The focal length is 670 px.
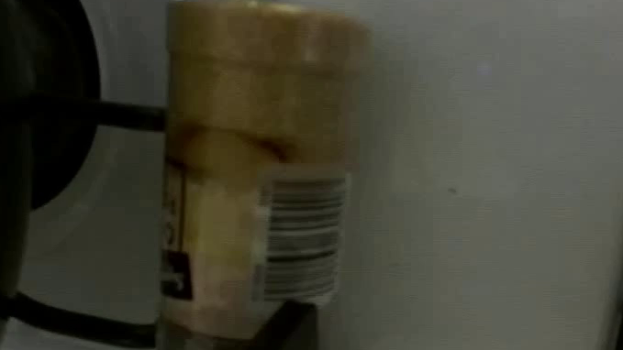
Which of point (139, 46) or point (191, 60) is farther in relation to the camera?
point (139, 46)

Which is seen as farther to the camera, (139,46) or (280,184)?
(139,46)

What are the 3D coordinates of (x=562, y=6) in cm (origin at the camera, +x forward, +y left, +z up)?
(16.7, -6.2, 4.1)

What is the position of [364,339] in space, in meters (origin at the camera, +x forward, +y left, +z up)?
(0.195, -0.016, -0.049)

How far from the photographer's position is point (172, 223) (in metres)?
0.16

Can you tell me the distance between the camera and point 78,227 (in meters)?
0.23

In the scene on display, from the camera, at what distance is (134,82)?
0.697ft

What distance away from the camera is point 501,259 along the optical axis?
0.18 metres

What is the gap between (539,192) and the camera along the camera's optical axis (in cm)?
17.2

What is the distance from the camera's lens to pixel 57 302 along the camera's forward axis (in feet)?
0.78

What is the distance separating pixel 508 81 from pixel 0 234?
0.12 meters

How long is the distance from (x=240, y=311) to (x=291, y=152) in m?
0.04

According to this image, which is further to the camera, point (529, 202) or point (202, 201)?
point (529, 202)

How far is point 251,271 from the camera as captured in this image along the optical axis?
154 millimetres

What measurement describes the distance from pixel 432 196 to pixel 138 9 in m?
0.10

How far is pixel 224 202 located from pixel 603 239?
0.10m

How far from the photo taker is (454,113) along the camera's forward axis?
0.18 meters
